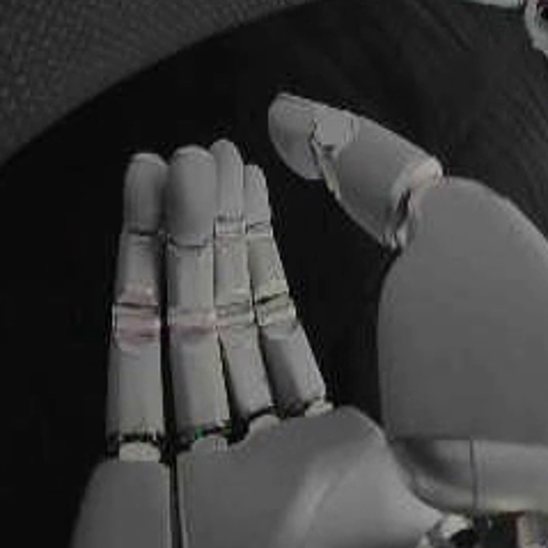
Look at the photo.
From the camera, how far is point column 496, row 113?

115.7 cm

Which sits closer to the camera, point column 163, row 8 or point column 441, row 88, in this frame?

point column 163, row 8

If I drew a straight line from point column 163, row 8 to point column 97, row 81, how long would it be?

7.1 cm

Please determine how far apart point column 182, row 24 and point column 496, row 113 are.

154.7 cm

how far is point column 452, row 37 from point column 523, row 104 in real life

65.7 cm

Tell me if point column 97, row 81 is farther away than point column 452, row 37. True or false?

false

Tell me the distance from the camera to point column 523, row 104.

128.5 cm

What's the z-distance of point column 182, row 24 from the camera?

23.2 cm

